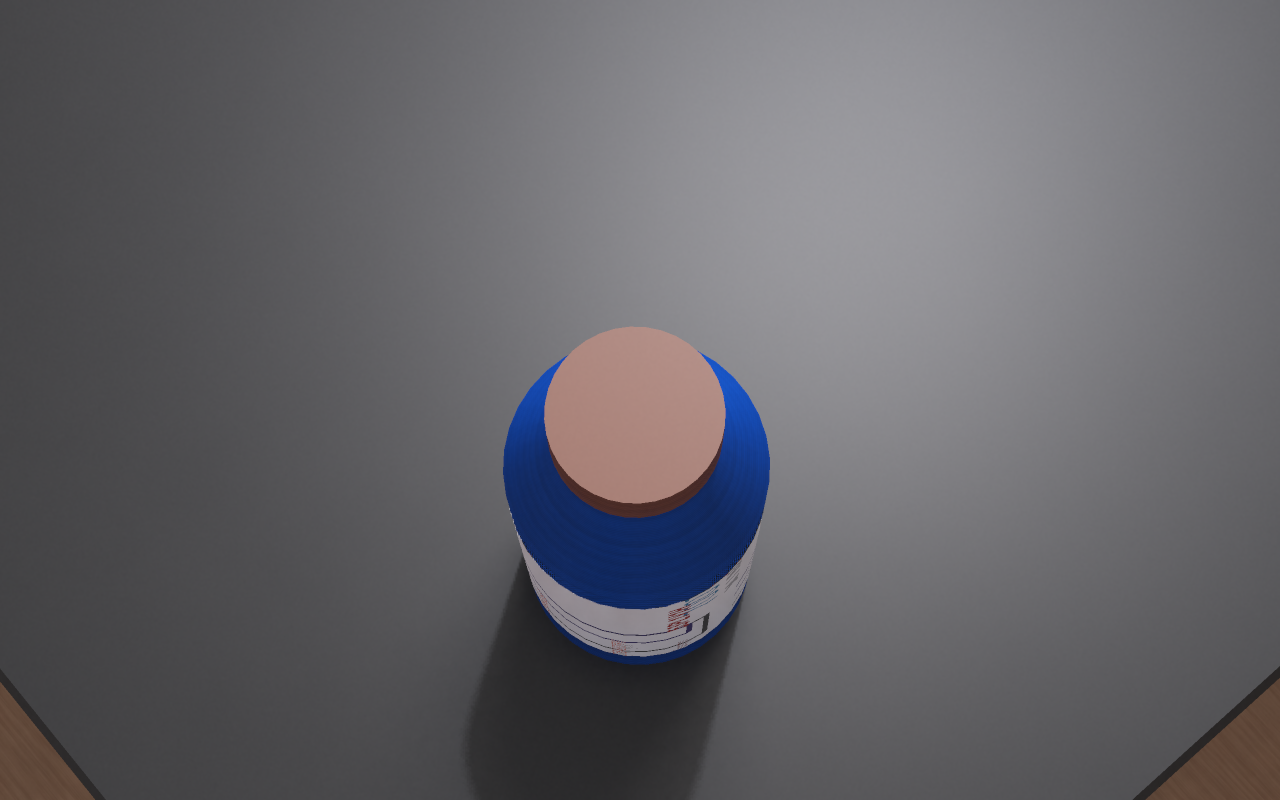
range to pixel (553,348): 56.1 centimeters
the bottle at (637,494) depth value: 41.3 centimeters
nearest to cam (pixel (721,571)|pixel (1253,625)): pixel (721,571)
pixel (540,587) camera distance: 50.3 centimeters
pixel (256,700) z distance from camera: 54.4 centimeters
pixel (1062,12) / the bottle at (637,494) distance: 21.9 centimeters
